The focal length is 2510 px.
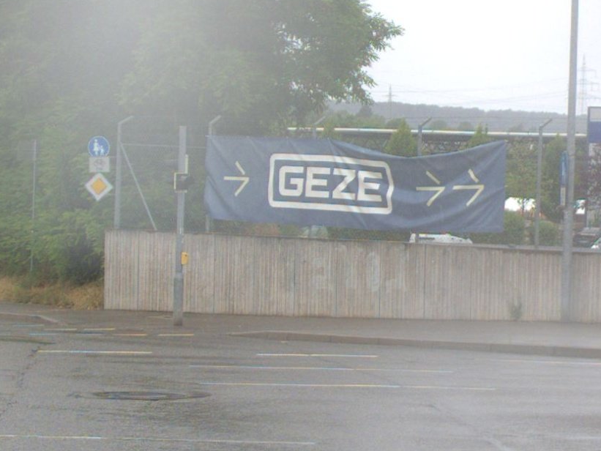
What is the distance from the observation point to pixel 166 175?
50.9 m

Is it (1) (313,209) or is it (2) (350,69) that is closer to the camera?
(1) (313,209)

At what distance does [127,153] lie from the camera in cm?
4747

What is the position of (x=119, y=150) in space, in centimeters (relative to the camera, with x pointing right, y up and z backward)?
(-342, 141, -4768)

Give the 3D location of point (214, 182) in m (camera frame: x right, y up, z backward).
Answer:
(-1.68, 0.83, -49.09)

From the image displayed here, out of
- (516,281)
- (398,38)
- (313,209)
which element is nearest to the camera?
(516,281)

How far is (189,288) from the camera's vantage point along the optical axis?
1810 inches

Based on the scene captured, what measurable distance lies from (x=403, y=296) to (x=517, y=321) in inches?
109

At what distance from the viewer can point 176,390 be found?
965 inches

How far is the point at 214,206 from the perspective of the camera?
1926 inches

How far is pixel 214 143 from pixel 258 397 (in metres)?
25.3

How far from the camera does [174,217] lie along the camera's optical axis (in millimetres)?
48474

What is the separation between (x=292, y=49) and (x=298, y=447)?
33.2m

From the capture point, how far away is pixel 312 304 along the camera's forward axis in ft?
144

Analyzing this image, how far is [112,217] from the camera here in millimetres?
50035

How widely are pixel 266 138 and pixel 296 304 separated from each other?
3057 mm

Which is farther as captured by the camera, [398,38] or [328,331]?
[398,38]

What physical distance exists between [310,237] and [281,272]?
0.99m

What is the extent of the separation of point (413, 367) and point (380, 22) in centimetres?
2068

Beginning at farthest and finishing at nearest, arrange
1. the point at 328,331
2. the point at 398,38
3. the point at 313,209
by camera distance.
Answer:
the point at 398,38 > the point at 313,209 > the point at 328,331

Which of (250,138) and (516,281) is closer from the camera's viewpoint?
(516,281)

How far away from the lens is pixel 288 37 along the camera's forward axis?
4904 centimetres

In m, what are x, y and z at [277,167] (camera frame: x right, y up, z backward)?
(-0.40, 1.03, -44.60)
